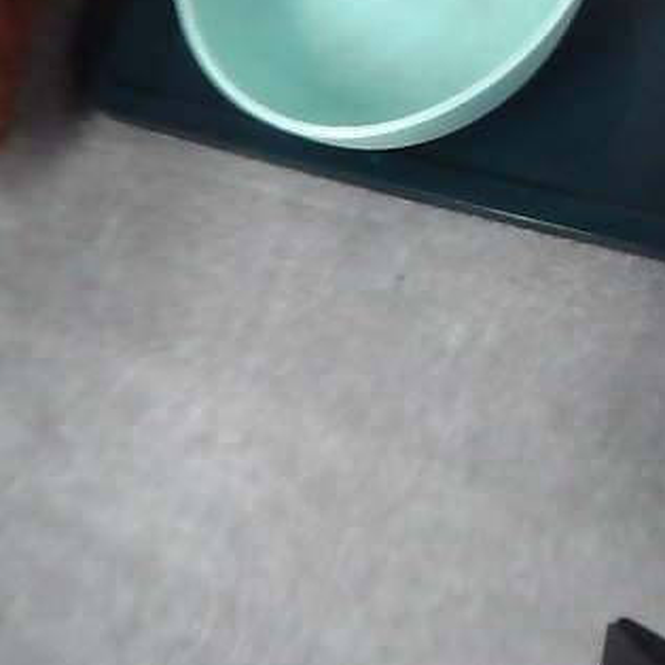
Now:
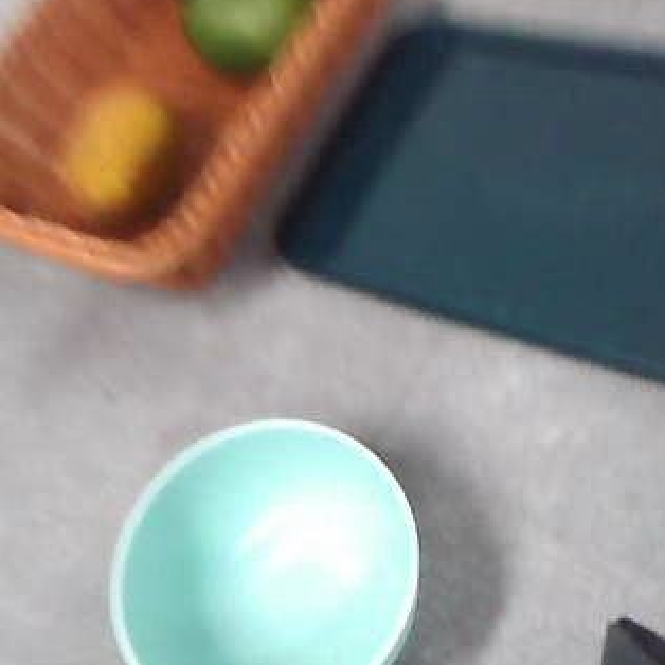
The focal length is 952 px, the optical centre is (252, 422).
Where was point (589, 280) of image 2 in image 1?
hidden
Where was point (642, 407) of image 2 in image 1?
[571, 282]
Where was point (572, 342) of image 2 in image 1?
[473, 195]
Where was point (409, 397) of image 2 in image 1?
[273, 291]
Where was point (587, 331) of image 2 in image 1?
[492, 177]
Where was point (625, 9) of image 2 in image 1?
out of view
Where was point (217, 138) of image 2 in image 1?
out of view
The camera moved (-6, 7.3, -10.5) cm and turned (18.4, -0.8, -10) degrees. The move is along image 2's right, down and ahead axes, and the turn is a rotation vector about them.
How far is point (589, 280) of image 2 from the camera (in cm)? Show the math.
In image 1: hidden, so can't triangulate
Depth ≈ 41.2 cm
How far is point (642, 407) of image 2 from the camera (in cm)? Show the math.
In image 1: (571, 282)
Lens distortion: small
Without the rotation = (571, 282) rotated by (-18.4, 0.8, 10) degrees = (583, 649)
Parallax in y = 649 − 407 = 242 px
Pixels from centre = 649 − 422 = 227 px
Depth = (focal length × move down − pixels from centre × move ahead) / parallax = (952 × 7.3 − 227 × (-10.5)) / 242 = (6949.6 − (-2383.5)) / 242 = 9333.1 / 242 = 38.6 cm
